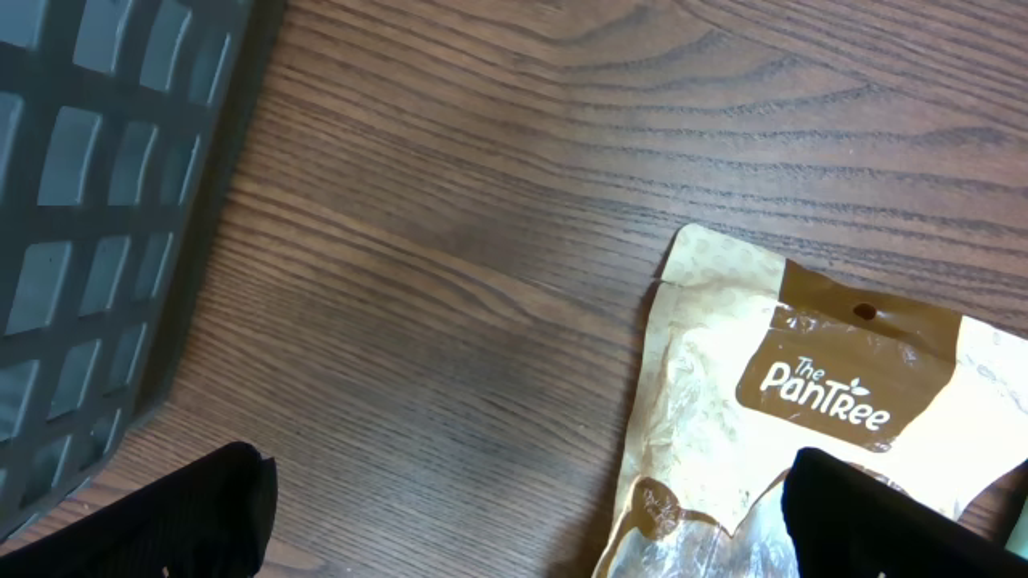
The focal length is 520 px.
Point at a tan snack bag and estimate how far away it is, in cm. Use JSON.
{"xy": [797, 362], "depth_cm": 20.5}
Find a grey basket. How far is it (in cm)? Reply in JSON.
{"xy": [116, 65], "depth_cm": 14.0}
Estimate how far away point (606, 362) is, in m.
0.232
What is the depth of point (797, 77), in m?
0.210
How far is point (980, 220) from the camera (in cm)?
21.0
